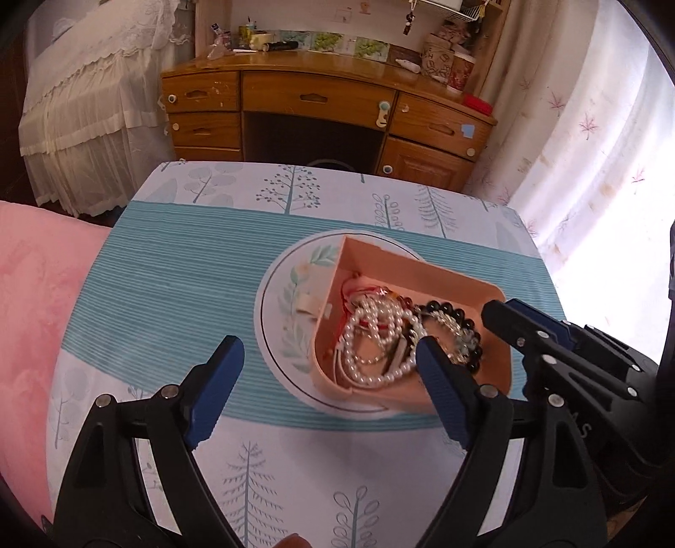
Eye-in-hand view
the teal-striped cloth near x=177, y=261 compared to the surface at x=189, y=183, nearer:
the teal-striped cloth near x=177, y=261
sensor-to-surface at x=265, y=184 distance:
34.1 cm
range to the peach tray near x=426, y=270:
23.7 cm
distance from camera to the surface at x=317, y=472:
15.4 cm
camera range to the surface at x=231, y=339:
10.8 cm
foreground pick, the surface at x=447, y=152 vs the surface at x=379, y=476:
the surface at x=379, y=476
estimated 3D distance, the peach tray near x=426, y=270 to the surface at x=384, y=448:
16.7 cm
